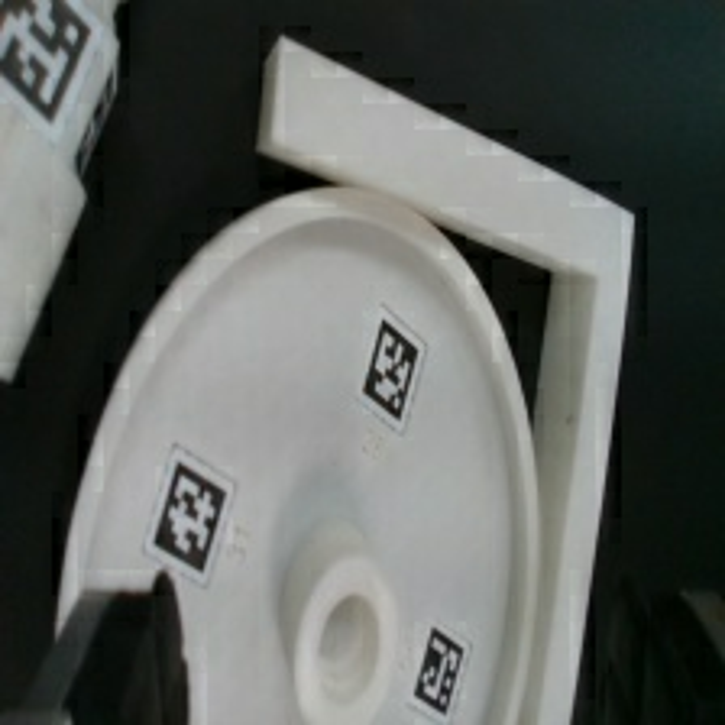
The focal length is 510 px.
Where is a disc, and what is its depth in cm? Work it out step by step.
Location: (322, 435)
Edges: (92, 456), (532, 456)
Size in the image = 532 − 92 = 440 px
Actual size ≈ 18.3 cm
Depth = focal length × actual size ÷ size in the image = 510 × 18.3 ÷ 440 = 21.2 cm
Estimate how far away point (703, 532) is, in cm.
31.6
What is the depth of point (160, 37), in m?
0.188
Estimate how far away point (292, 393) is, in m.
0.209
